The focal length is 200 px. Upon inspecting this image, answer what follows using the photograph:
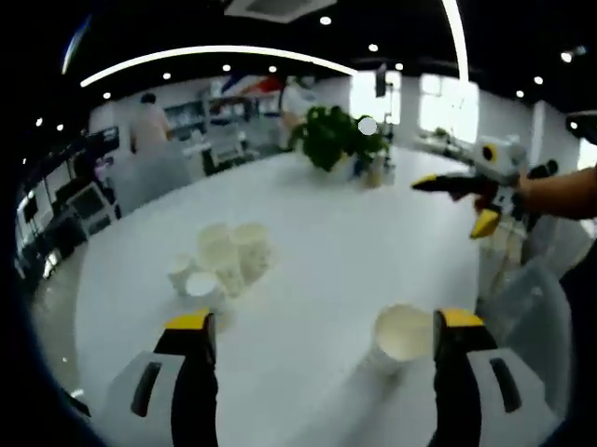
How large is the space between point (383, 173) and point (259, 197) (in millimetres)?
489

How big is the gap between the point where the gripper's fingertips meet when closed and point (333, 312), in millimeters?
191

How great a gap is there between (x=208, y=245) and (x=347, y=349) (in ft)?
0.902

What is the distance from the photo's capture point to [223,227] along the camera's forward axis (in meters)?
0.352

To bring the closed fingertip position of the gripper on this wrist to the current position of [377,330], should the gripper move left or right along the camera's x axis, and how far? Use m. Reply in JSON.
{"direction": "right", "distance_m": 0.064}

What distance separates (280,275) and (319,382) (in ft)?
0.697

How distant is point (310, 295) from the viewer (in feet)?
1.064

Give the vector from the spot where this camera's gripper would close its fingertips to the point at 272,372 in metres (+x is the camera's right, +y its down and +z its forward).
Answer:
(-0.058, 0.138, 0.083)

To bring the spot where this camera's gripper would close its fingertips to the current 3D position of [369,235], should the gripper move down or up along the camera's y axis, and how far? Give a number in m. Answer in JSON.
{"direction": "up", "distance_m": 0.036}

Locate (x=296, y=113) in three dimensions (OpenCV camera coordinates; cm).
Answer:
(-17.5, -88.7, 132.6)

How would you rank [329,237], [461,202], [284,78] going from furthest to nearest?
1. [284,78]
2. [461,202]
3. [329,237]

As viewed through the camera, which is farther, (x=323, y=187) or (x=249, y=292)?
(x=323, y=187)

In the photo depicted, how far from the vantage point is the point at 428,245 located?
1.420ft

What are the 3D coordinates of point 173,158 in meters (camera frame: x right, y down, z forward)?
(-0.765, -0.370, 0.784)

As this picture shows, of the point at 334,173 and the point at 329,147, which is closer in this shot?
the point at 329,147

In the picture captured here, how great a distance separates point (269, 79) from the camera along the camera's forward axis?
176.28 inches

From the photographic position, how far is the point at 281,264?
38.8 cm

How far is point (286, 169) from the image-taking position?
3.126 feet

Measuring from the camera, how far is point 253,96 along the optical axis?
14.430 feet

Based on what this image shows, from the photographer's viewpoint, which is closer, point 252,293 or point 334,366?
point 334,366

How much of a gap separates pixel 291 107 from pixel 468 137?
4.522m

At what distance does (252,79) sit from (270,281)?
6.034 meters

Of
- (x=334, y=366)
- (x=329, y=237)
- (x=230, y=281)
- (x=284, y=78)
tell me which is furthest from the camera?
(x=284, y=78)

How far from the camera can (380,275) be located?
36.0 cm

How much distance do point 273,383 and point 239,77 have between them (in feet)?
19.954

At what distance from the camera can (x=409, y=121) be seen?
427.3cm

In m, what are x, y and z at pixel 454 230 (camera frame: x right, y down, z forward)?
(0.398, 0.004, 0.487)
